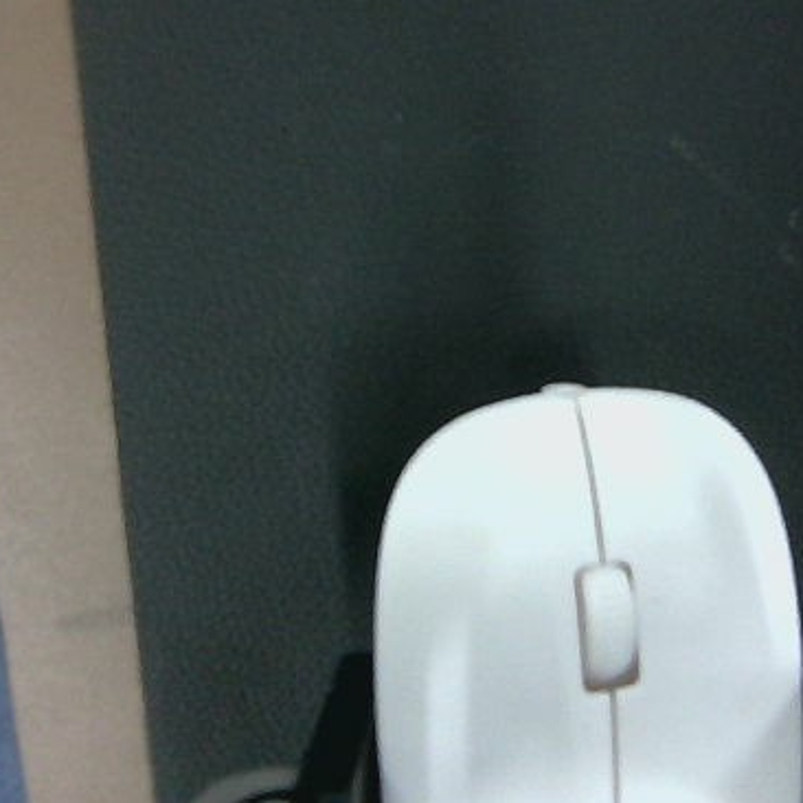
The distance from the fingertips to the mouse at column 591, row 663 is 3.4cm.
